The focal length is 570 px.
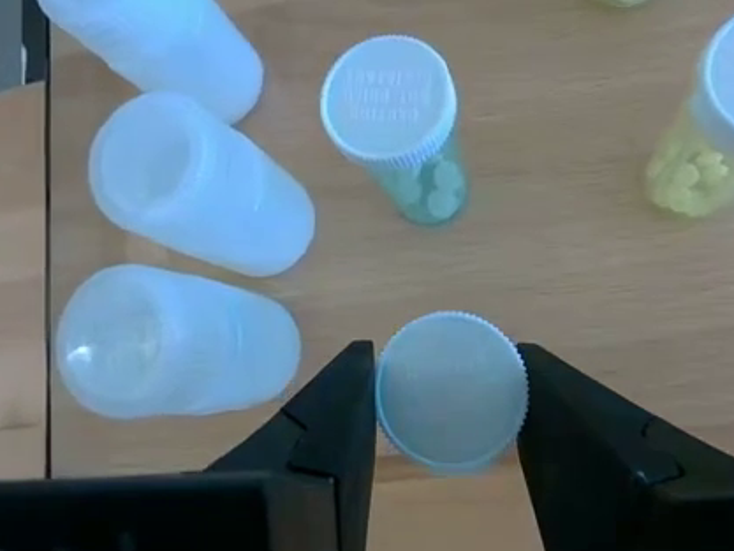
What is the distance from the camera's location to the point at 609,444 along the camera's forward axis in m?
0.07

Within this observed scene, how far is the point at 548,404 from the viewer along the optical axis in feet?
0.28

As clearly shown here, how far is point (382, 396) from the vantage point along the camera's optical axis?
96 millimetres

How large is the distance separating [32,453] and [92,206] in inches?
3.32

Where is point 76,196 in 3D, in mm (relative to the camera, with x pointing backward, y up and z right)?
(-202, 27, -100)

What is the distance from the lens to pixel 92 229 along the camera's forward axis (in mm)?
198

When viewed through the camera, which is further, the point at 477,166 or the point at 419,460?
the point at 477,166

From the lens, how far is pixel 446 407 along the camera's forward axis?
3.69 inches

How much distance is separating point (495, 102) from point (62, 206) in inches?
5.93

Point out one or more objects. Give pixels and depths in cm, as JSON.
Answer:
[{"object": "green-pill bottle", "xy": [395, 117], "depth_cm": 11.0}]

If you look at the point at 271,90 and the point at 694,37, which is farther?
the point at 271,90

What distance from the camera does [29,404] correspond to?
0.641 ft

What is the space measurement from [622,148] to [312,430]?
12.7cm

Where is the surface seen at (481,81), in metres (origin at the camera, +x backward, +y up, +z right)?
(-0.171, 0.058, 0.035)

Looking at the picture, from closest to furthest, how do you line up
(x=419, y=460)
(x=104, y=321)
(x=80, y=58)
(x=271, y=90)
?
1. (x=419, y=460)
2. (x=104, y=321)
3. (x=271, y=90)
4. (x=80, y=58)

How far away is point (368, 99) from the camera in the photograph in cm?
11.2

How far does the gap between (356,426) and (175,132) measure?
3.02 inches

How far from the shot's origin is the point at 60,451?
18.7cm
